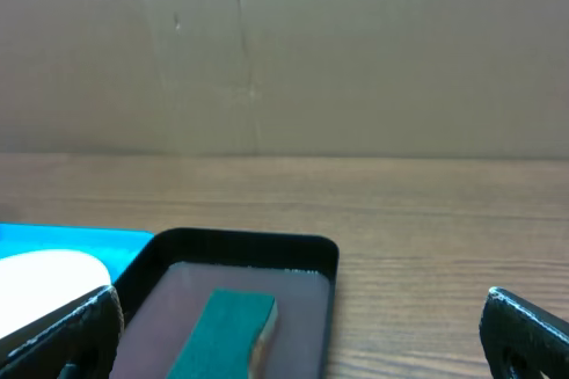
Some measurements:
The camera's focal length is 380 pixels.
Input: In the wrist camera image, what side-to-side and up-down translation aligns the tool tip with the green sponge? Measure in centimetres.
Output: Correction is 5.4 centimetres to the left and 15.1 centimetres down.
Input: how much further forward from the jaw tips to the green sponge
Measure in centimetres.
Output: The green sponge: 10.9 centimetres.
